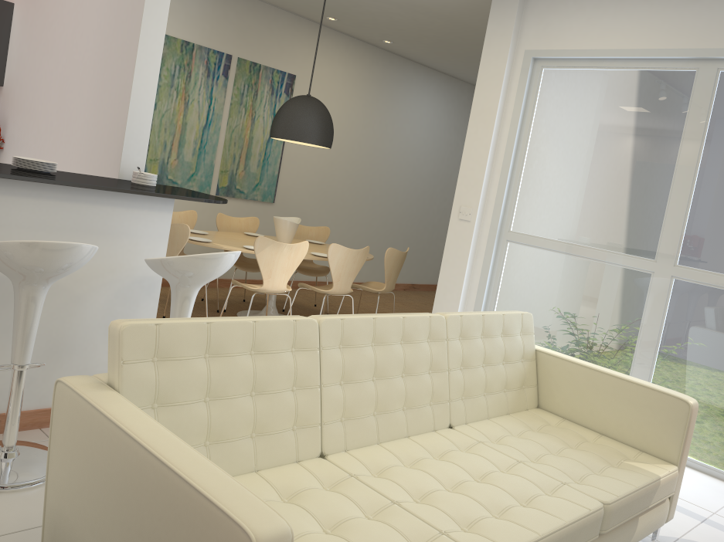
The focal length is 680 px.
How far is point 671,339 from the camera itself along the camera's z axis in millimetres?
4660

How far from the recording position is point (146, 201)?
346 cm

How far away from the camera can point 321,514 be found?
209cm

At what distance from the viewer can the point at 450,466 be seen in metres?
2.64

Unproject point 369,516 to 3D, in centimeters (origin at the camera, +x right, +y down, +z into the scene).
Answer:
(2, 76, 217)

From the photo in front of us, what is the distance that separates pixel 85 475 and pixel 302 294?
6.43 metres

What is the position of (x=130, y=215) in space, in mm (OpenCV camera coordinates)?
(-1166, -282, 3408)

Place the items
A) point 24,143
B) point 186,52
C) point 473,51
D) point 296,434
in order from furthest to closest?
point 473,51 > point 186,52 > point 24,143 > point 296,434

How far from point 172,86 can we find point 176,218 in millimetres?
1429

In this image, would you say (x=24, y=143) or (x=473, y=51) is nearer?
(x=24, y=143)

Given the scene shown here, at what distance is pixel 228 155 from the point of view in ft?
24.3

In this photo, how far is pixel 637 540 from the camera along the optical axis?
2928 millimetres

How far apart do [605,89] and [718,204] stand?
1.17m

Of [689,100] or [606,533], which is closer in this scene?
[606,533]

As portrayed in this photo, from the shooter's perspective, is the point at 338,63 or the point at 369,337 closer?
the point at 369,337

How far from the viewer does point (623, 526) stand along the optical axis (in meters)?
2.79

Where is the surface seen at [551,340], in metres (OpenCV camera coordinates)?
(1.44, 0.53, 5.25)

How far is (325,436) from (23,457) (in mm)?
1364

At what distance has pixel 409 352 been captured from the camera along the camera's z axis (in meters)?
2.89

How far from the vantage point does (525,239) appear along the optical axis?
5.40 metres

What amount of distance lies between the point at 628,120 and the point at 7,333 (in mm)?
4177

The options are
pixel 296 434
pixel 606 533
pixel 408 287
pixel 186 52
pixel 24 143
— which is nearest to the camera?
pixel 296 434

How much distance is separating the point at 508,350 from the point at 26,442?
2.30m
